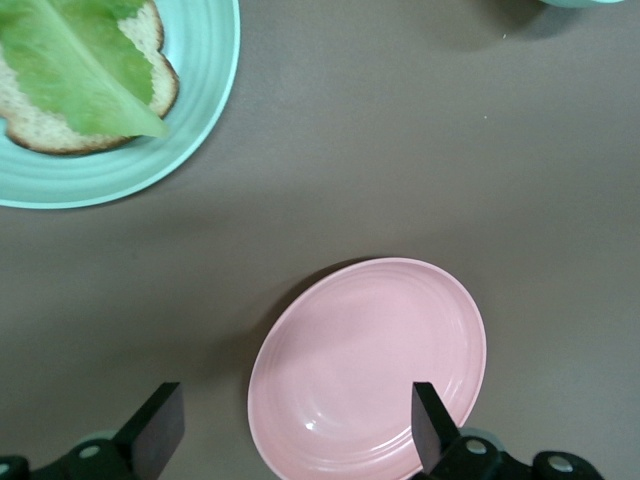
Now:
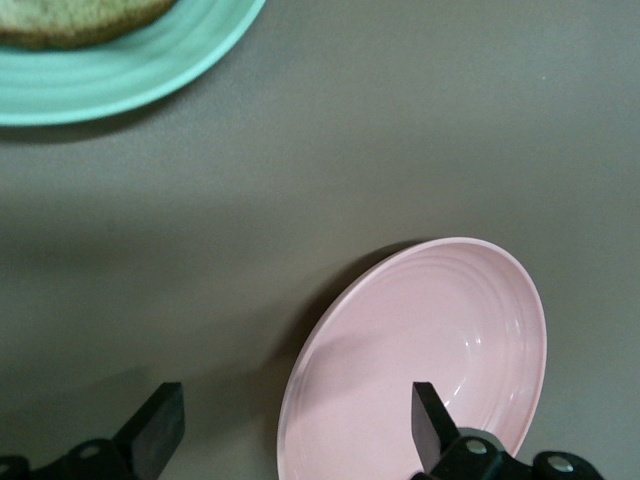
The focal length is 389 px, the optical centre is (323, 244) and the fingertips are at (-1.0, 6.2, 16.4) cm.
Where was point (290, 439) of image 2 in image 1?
[260, 391]
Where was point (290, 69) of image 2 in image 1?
[253, 142]
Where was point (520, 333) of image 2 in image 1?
[463, 330]
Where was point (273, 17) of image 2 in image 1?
[240, 107]
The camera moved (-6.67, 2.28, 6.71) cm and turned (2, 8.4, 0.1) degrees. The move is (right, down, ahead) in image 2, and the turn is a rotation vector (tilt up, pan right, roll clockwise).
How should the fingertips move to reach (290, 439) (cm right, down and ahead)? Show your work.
In image 1: (260, 391)
Lens distortion: small
With the camera's turn undone = (260, 391) rotated by (-2, -8.4, -0.1) degrees = (199, 413)
Parallax in x = 199 - 290 = -91 px
Pixels from centre = 199 - 323 = -124 px
Depth = (focal length × move right - pixels from centre × move ahead) / parallax = (389 × (-6.67) - (-124) × 6.71) / (-91) = (-2594.63 - (-832.04)) / (-91) = -1762.59 / (-91) = 19.4 cm
Right of the camera = (x - centre x) × depth / focal length = (290 - 323) × 19.4 / 389 = -1.6 cm
Down from the camera = (y - centre y) × depth / focal length = (439 - 244) × 19.4 / 389 = 9.7 cm
From the fingertips = (right, down, depth) - fingertips = (-1.6, 9.7, 19.4) - (-1.0, 6.2, 16.4) = (-0.6, 3.5, 3.0) cm
Between the fingers? no
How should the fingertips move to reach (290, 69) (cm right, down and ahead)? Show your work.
In image 1: (253, 142)
Lens distortion: small
With the camera's turn undone = (253, 142) rotated by (-2, -8.4, -0.1) degrees = (193, 153)
Parallax in x = 193 - 290 = -97 px
Pixels from centre = 193 - 323 = -130 px
Depth = (focal length × move right - pixels from centre × move ahead) / parallax = (389 × (-6.67) - (-130) × 6.71) / (-97) = (-2594.63 - (-872.3)) / (-97) = -1722.33 / (-97) = 17.8 cm
Right of the camera = (x - centre x) × depth / focal length = (290 - 323) × 17.8 / 389 = -1.5 cm
Down from the camera = (y - centre y) × depth / focal length = (69 - 244) × 17.8 / 389 = -8.0 cm
From the fingertips = (right, down, depth) - fingertips = (-1.5, -8.0, 17.8) - (-1.0, 6.2, 16.4) = (-0.5, -14.2, 1.4) cm
Between the fingers? no
